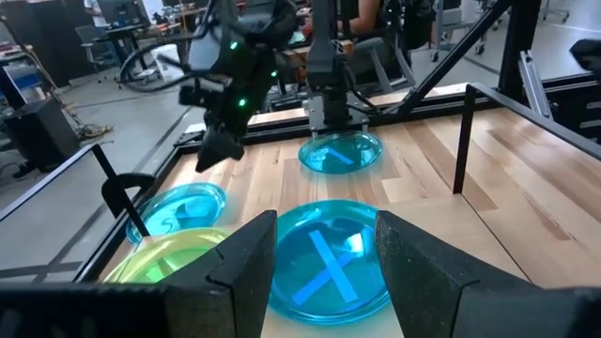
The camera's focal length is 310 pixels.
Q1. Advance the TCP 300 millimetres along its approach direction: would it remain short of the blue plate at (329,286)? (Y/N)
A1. N

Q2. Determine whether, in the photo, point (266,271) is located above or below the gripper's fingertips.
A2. Point (266,271) appears below the gripper's fingertips in the photo.

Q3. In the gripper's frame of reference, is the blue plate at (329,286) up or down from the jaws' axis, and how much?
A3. To bring the jaws onto the blue plate at (329,286) vertically in the wrist view, the gripper should travel 144 millimetres down.

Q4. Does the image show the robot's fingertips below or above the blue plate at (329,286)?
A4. The robot's fingertips appear above the blue plate at (329,286) in the image.

